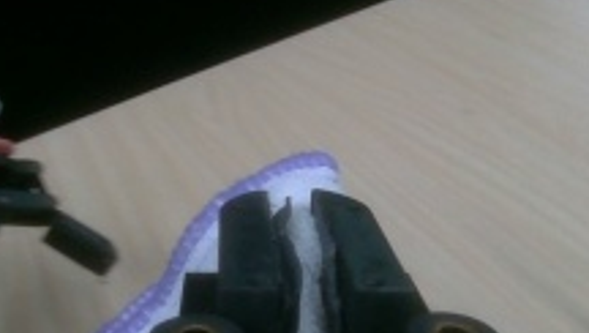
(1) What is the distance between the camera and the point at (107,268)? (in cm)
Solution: Approximately 32.0 cm
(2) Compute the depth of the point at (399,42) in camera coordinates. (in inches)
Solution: Approximately 21.0 in
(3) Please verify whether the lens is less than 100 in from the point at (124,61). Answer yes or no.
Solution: Yes
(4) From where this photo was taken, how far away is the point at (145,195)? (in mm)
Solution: Approximately 408 mm
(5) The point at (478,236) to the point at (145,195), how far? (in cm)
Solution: Approximately 21.8 cm
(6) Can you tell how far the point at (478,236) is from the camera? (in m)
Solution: Approximately 0.357 m
